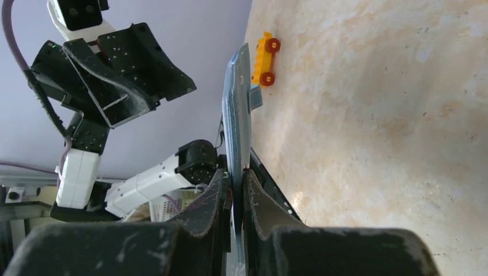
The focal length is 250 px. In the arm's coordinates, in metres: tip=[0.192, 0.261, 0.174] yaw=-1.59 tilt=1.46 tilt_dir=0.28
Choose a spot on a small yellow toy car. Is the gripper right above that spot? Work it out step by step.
Small yellow toy car: at (266, 50)
Where the gripper would land: (424, 191)
Offset right in the image: about -0.206 m
Offset up in the image: about 0.306 m
Image right, in the arm's axes = (cos(yaw), sin(yaw)) = (cos(-1.59), sin(-1.59)) = (-0.019, -1.000)
Image up, in the arm's axes = (-sin(yaw), cos(yaw)) = (1.000, -0.019)
Move = offset right * image right + offset up * image up = -0.206 * (-0.019, -1.000) + 0.306 * (1.000, -0.019) = (0.310, 0.200) m
Goal = tip + move = (0.192, 0.261) + (0.310, 0.200) = (0.502, 0.461) m
Distance to move = sqrt(0.310^2 + 0.200^2) = 0.369 m
Lined up (within 0.02 m)? 0.369 >= 0.02, so no
